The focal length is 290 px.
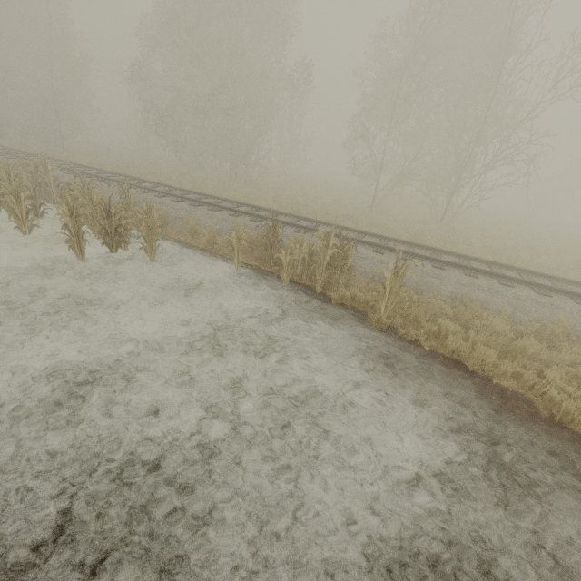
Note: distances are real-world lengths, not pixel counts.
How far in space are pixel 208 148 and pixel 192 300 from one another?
968 inches

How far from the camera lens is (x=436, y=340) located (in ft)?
22.3

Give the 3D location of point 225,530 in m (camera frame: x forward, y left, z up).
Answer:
(3.07, 0.69, -2.54)

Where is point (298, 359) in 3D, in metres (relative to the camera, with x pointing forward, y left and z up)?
(5.71, -0.15, -1.35)

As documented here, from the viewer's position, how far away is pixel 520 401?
5.34 meters

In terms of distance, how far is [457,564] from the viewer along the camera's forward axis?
3.09 metres

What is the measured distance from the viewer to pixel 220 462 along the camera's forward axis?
12.1 feet

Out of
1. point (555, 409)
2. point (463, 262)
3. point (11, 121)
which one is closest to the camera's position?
point (555, 409)

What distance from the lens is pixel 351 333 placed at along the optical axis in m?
6.68

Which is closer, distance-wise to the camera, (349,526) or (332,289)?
(349,526)

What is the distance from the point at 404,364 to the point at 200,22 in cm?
2823

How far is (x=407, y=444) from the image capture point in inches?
170

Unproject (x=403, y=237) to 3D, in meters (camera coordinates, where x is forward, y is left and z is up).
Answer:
(14.34, -5.58, 2.62)

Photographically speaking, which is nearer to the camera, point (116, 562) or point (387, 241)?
point (116, 562)

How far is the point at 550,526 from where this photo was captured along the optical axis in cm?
355

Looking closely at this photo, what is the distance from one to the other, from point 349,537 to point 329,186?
31.7 meters

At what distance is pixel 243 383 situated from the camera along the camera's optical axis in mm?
4969

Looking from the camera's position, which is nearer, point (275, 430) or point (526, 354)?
point (275, 430)

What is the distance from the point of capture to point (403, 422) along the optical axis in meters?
4.65

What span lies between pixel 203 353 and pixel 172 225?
7.15 m

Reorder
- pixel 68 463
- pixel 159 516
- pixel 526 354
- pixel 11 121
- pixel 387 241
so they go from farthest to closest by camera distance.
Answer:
pixel 11 121
pixel 387 241
pixel 526 354
pixel 68 463
pixel 159 516

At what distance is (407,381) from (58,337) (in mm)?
6520

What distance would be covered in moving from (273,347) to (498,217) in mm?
29161
